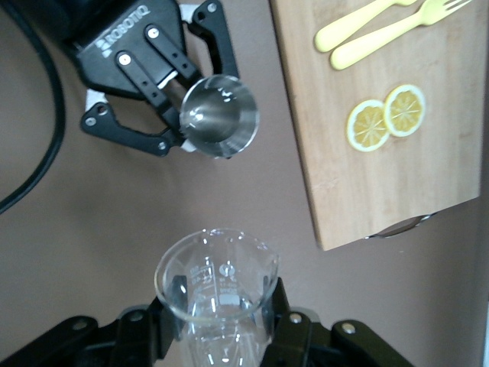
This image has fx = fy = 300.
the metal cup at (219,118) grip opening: 5 centimeters
